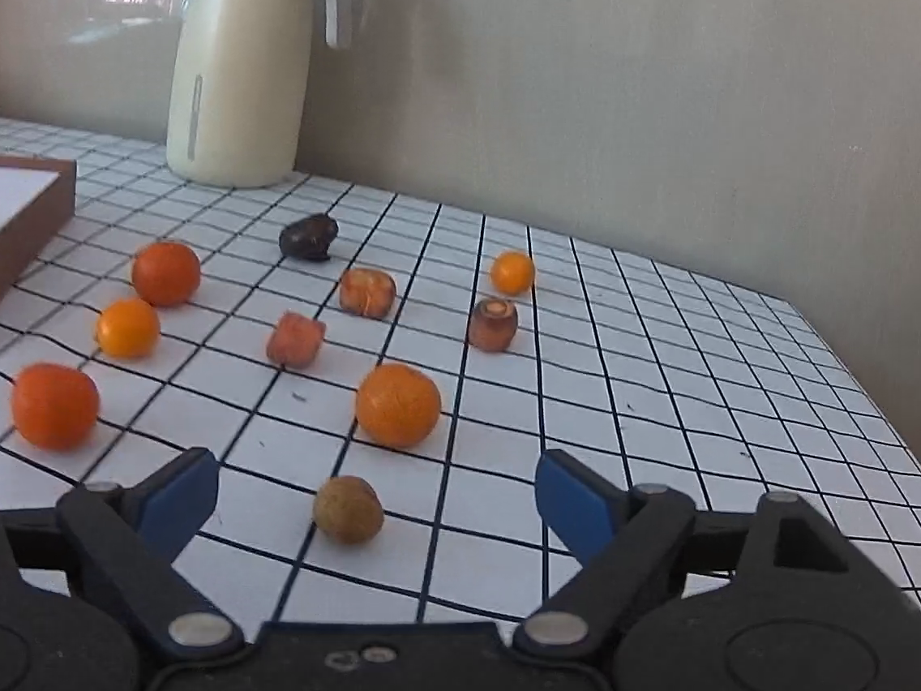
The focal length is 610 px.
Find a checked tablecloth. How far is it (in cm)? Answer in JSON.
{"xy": [679, 348], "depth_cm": 42.8}
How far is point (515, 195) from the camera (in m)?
0.638
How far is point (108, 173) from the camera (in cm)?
54.2
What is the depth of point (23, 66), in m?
0.681
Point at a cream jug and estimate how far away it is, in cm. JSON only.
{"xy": [242, 64], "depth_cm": 49.9}
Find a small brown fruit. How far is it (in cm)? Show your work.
Location: (349, 510)
Endpoints: (318, 489), (378, 533)
Span in the image = sqrt((378 - 318)^2 + (533 - 489)^2) = 74 px
Actual span: about 2.7 cm
Distance = focal length * actual span / span in the image = 610 * 2.7 / 74 = 22.3 cm
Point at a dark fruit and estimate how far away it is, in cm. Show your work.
Location: (308, 236)
Endpoints: (280, 232), (335, 239)
Span in the image = sqrt((335 - 280)^2 + (239 - 232)^2) = 55 px
Actual span: about 4.1 cm
Distance = focal length * actual span / span in the image = 610 * 4.1 / 55 = 45.5 cm
